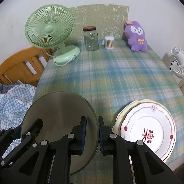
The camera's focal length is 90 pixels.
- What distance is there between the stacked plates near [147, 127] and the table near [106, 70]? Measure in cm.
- approximately 26.7 centimetres
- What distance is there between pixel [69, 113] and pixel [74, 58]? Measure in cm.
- approximately 35.8 centimetres
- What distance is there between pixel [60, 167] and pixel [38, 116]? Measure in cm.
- approximately 11.9 centimetres
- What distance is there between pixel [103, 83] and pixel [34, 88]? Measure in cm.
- approximately 64.3 centimetres
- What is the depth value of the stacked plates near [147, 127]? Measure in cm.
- approximately 19.0 centimetres
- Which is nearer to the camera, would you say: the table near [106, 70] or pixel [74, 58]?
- the table near [106, 70]
